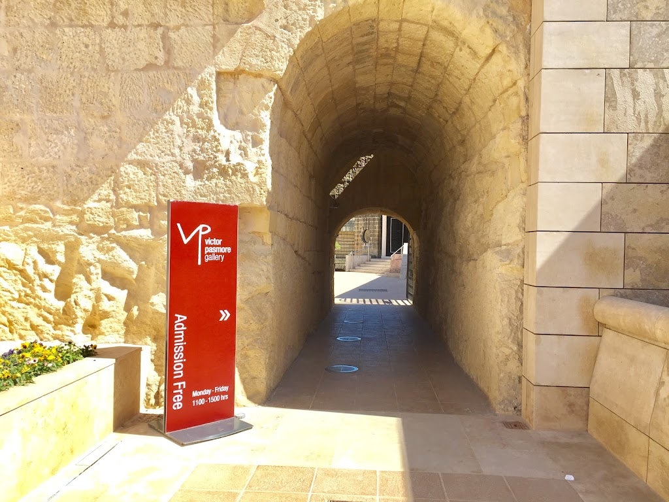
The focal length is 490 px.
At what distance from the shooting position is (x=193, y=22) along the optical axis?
13.0 ft

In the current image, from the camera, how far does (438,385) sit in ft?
15.8

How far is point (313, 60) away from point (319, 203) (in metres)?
3.66

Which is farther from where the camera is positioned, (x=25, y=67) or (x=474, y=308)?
(x=474, y=308)

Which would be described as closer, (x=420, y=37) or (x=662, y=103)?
(x=662, y=103)

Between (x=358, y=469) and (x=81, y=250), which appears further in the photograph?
(x=81, y=250)

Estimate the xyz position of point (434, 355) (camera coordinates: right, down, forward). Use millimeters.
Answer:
(1259, 1308, 6094)

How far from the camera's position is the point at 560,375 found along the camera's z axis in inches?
146

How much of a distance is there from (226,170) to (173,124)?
1.95ft

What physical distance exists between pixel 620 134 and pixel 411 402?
2733 mm

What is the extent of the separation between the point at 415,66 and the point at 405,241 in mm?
25764

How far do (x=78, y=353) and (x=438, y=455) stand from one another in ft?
8.56

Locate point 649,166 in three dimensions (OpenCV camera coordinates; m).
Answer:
(2.35, -0.63, 3.62)

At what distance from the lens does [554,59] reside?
3686 millimetres

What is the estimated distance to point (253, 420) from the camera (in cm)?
378

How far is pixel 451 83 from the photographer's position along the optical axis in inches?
197

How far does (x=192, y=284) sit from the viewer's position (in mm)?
3436

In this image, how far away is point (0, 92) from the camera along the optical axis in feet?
13.3

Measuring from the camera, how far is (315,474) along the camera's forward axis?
2928 millimetres

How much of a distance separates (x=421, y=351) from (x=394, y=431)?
9.03 feet

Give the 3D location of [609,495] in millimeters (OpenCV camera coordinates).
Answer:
(1562, 1388, 2754)

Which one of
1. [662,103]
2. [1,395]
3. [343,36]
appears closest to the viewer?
[1,395]

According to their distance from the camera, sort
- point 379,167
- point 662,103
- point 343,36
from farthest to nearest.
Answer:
point 379,167 → point 343,36 → point 662,103
